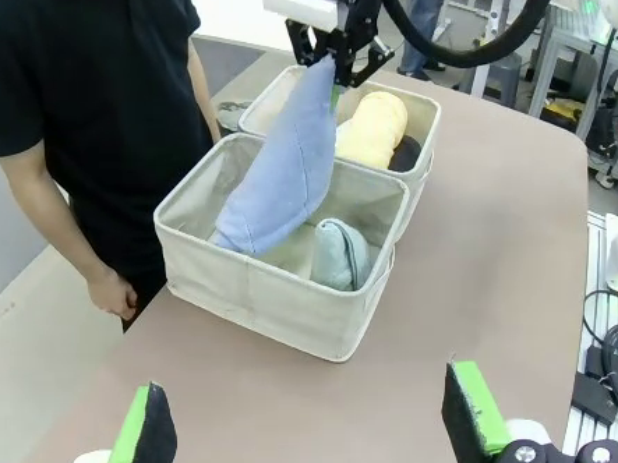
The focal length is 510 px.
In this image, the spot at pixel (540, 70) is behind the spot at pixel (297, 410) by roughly 1613 mm.
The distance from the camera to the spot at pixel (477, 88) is 2329 mm.
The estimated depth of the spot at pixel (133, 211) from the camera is 820 mm.
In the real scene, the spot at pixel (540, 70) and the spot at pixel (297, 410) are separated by 2212 mm, point to point.
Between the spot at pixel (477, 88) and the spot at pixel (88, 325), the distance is 2026 mm.
